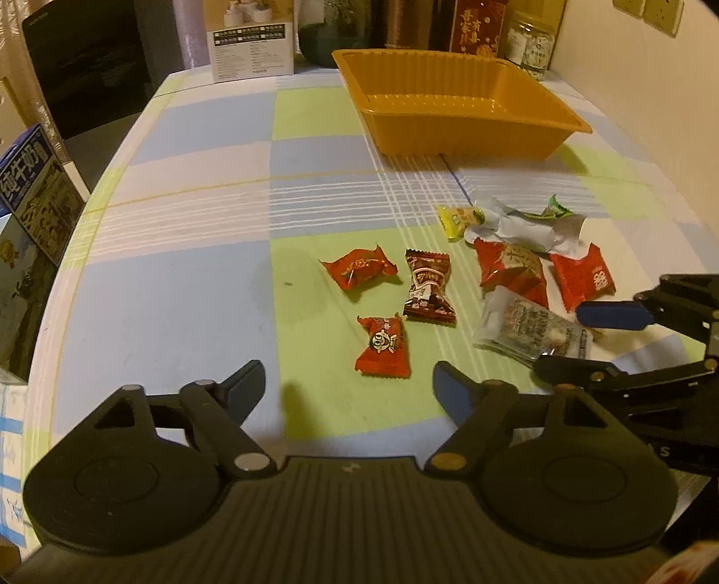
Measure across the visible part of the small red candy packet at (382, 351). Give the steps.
Actual size ≈ 3.3 cm
Opposite edges: (382, 318), (382, 375)
Apparent size = 375 − 318 = 57 px
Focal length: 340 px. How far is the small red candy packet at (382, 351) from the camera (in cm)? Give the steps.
Depth = focal length × actual size ÷ apparent size = 340 × 3.3 ÷ 57 = 19.7 cm
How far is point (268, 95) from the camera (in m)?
0.400
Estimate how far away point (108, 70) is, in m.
0.470
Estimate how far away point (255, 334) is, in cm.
20.1
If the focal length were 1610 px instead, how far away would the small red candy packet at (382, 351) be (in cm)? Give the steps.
Depth = focal length × actual size ÷ apparent size = 1610 × 3.3 ÷ 57 = 93.2 cm
